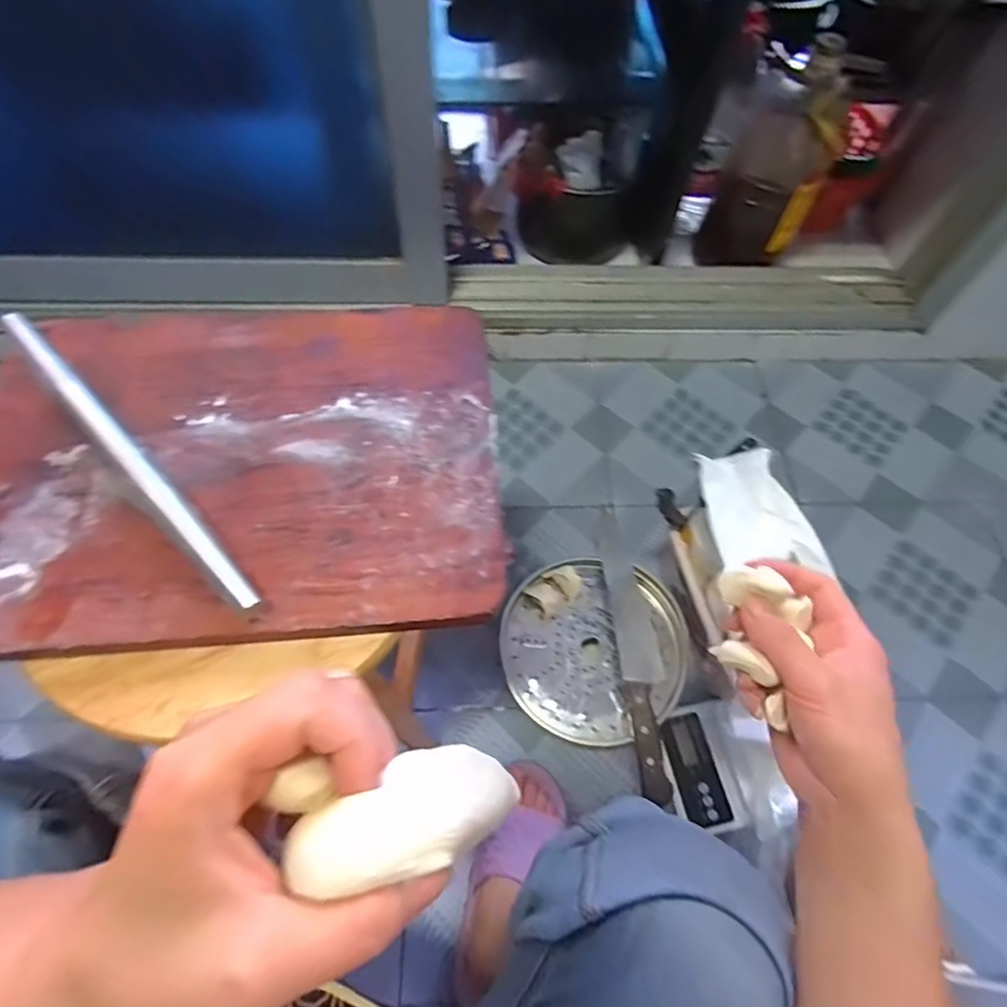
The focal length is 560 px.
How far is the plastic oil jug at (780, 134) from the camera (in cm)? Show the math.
Edge pixels: (842, 35), (707, 266)
Real size ≈ 41.1 cm
Apparent size = sqrt((842 - 707)^2 + (266 - 35)^2) = 268 px
Distance from the camera = focal length * real size / apparent size = 560 * 41.1 / 268 = 85.9 cm
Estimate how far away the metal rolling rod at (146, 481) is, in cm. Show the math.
Edge pixels: (0, 315), (254, 611)
Real size ≈ 24.2 cm
Apparent size = sqrt((254 - 0)^2 + (611 - 315)^2) = 390 px
Distance from the camera = focal length * real size / apparent size = 560 * 24.2 / 390 = 34.7 cm
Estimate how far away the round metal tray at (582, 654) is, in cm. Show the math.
Edge pixels: (499, 653), (690, 653)
Real size ≈ 23.8 cm
Apparent size = 690 - 499 = 191 px
Distance from the camera = focal length * real size / apparent size = 560 * 23.8 / 191 = 69.8 cm
